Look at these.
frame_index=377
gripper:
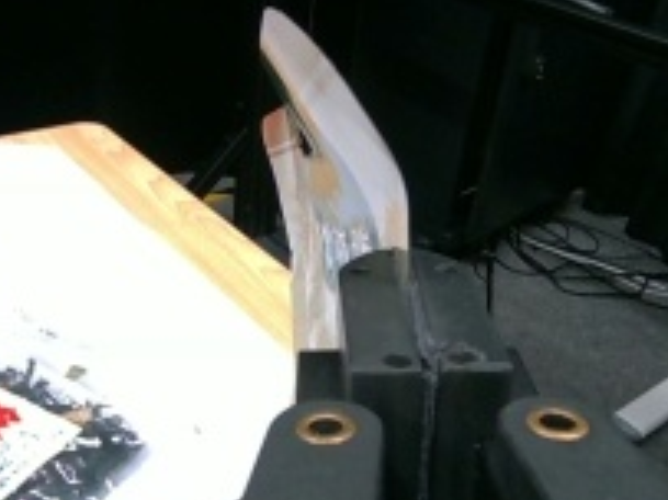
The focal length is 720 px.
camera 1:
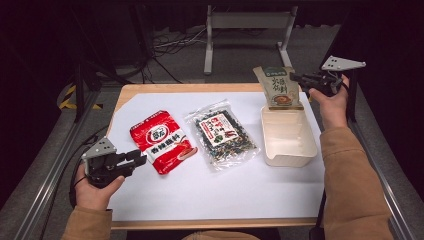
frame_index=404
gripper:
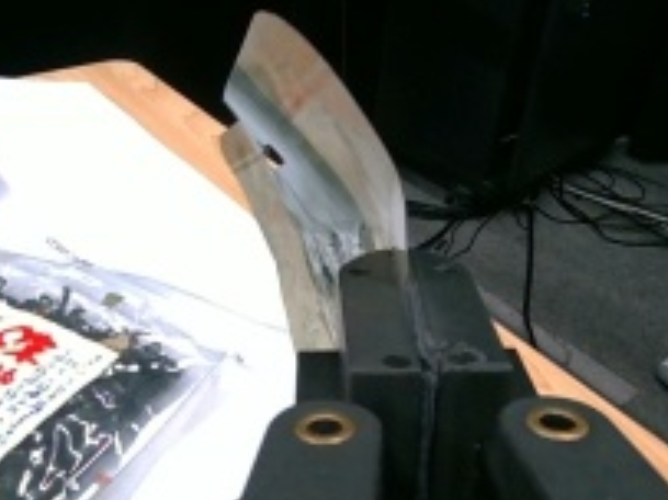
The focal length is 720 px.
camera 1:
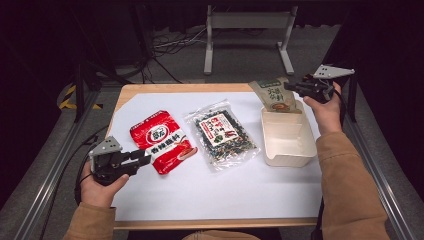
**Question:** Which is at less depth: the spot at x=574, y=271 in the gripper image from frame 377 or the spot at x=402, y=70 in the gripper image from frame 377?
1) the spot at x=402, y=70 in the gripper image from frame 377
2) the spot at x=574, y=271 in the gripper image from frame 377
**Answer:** 1

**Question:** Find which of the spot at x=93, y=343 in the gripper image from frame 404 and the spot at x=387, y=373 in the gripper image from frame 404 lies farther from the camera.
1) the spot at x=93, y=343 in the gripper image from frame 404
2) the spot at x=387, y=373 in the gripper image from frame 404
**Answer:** 1

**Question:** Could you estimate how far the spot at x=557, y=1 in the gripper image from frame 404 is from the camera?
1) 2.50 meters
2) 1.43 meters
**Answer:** 2

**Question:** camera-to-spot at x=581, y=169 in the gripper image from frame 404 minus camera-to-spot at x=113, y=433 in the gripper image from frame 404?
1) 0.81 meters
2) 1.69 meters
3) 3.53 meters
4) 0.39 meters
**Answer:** 2

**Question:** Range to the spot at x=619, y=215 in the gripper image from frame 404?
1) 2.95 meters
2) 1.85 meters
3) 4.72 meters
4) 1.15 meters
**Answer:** 2

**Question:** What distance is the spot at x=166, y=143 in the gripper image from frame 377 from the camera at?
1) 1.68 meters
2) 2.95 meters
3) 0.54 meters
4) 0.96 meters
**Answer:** 1

